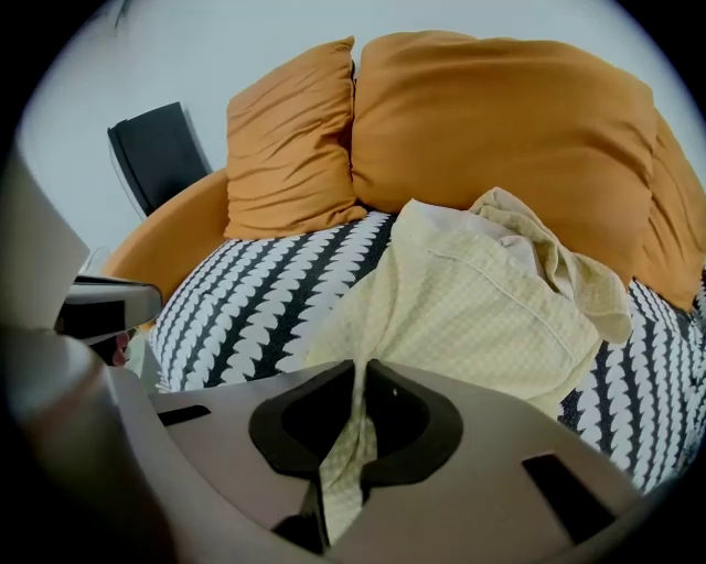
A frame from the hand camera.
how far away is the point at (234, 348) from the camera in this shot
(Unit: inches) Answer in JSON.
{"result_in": 5.8}

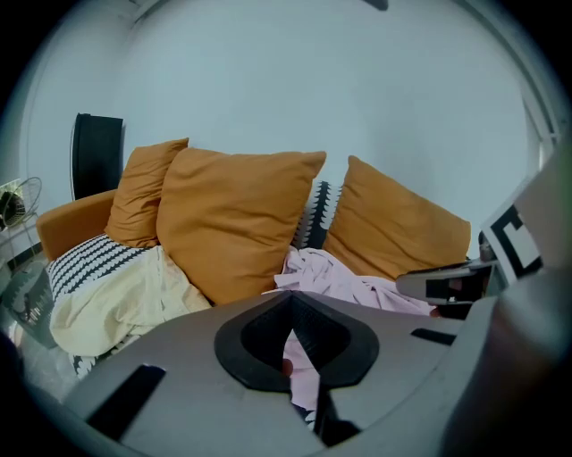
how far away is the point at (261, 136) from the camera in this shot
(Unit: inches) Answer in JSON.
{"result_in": 16.6}

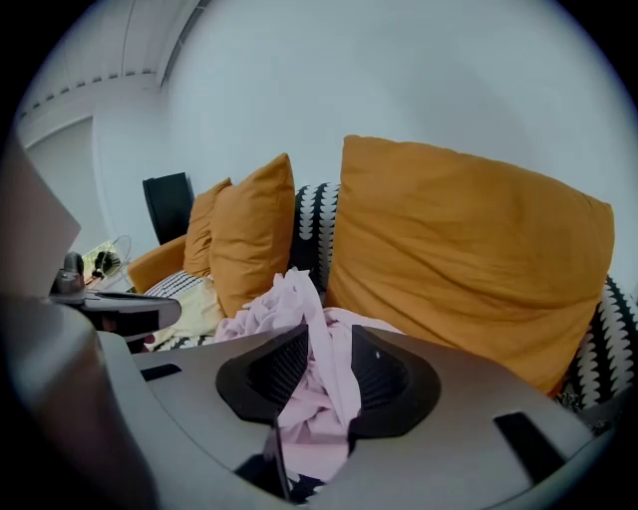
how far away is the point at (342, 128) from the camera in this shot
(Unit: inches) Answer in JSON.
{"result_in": 12.5}

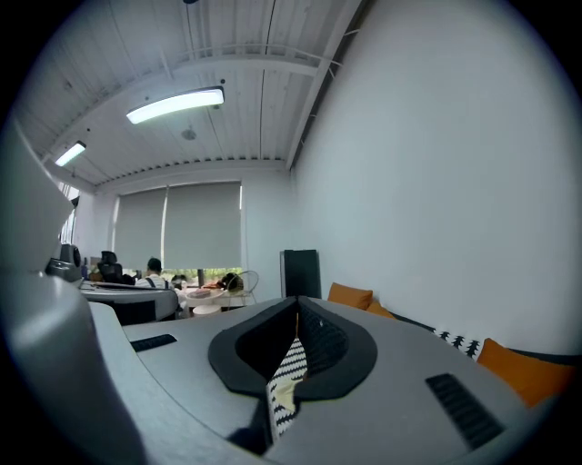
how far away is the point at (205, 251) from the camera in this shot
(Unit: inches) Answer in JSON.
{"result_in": 90.6}

